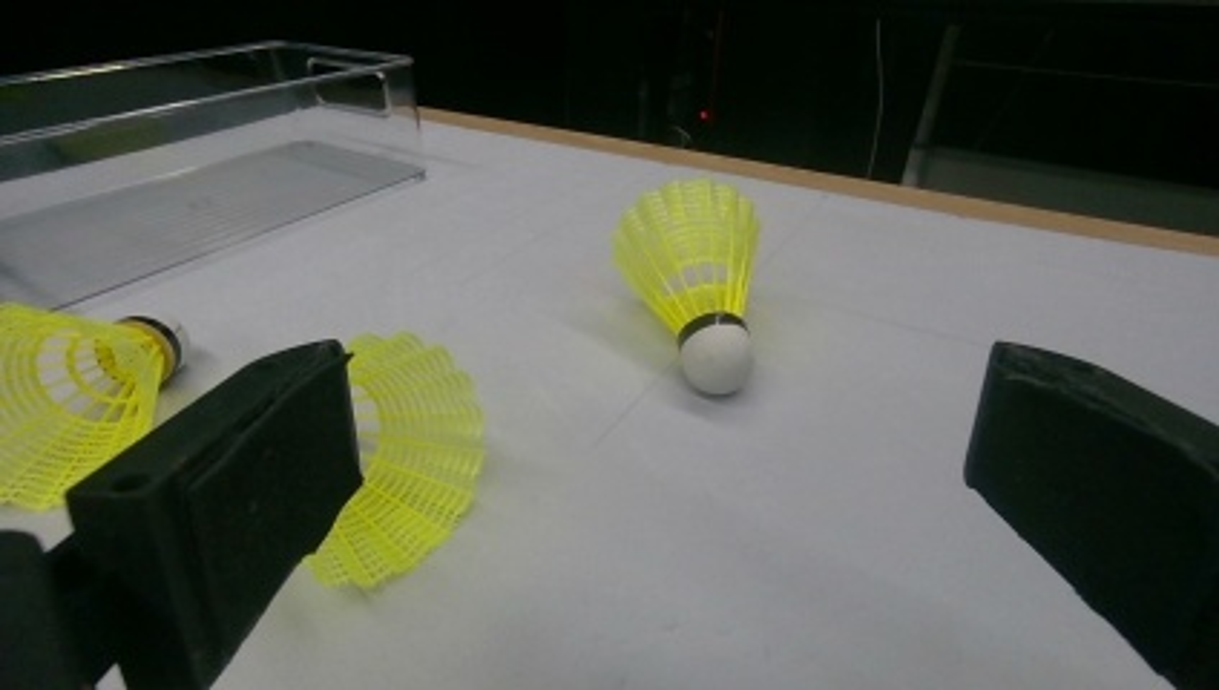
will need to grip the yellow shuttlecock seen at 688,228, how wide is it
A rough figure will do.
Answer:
Around 5cm across.
